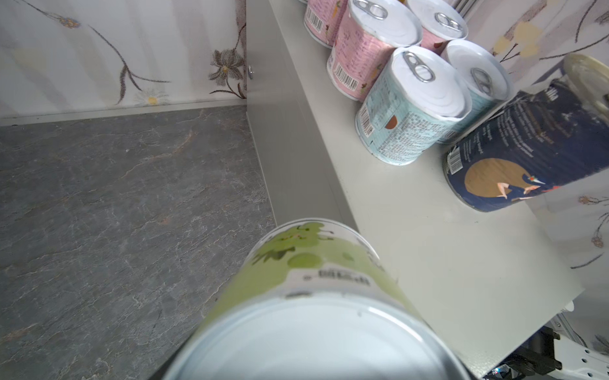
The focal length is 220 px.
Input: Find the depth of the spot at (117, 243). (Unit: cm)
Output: roughly 43.3 cm
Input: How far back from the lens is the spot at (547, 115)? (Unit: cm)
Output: roughly 13.7 cm
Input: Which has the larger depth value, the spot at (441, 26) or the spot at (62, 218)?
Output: the spot at (62, 218)
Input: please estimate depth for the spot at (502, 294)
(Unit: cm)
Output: roughly 17.3 cm
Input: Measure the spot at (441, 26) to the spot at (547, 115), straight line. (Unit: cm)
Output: roughly 13.4 cm
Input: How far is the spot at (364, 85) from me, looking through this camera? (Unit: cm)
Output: roughly 21.3 cm
